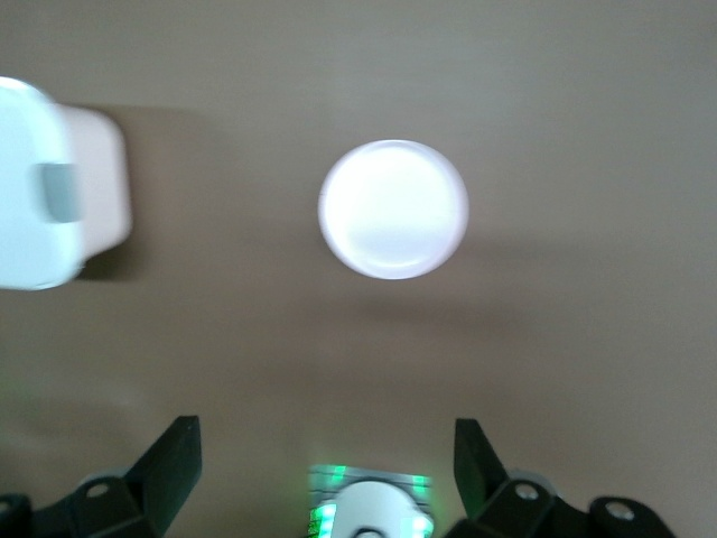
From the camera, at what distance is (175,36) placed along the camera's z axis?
566 mm

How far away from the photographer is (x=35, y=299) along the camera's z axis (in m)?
0.71

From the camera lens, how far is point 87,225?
0.54m

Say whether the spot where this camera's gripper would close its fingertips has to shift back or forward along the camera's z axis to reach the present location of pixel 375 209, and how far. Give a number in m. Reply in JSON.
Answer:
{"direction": "forward", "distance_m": 0.428}

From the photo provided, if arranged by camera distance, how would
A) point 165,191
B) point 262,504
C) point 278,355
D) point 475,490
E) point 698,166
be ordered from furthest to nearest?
point 262,504 → point 278,355 → point 165,191 → point 698,166 → point 475,490

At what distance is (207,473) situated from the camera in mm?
760

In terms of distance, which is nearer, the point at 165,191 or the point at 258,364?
the point at 165,191

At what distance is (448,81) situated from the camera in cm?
53.9

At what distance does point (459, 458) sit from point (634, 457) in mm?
666

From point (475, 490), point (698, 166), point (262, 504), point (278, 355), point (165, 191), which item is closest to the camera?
point (475, 490)

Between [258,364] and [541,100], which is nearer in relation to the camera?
[541,100]

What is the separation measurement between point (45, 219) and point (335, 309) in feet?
1.23

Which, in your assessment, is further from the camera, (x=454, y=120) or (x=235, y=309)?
(x=235, y=309)

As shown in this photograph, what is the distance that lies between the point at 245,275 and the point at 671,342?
0.61 m

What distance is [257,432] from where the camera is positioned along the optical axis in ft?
2.37

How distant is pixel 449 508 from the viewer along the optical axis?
71.4 centimetres

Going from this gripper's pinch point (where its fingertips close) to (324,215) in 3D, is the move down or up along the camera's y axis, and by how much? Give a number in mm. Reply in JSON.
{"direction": "up", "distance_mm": 135}

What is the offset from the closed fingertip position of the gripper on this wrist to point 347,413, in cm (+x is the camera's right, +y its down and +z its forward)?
(-1.1, 16.6, 52.5)

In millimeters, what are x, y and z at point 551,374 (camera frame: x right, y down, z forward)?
(277, 151, 627)

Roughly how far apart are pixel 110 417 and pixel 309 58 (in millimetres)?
678

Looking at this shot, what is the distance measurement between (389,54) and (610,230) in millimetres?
363

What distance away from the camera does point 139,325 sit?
69.5cm

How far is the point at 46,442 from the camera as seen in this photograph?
0.79 meters

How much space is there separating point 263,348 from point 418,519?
37.9 cm

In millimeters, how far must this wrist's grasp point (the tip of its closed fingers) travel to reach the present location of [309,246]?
472

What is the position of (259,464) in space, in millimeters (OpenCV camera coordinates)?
(-175, 332, 740)

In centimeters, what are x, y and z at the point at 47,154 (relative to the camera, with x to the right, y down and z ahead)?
(-34.2, -12.8, 46.8)
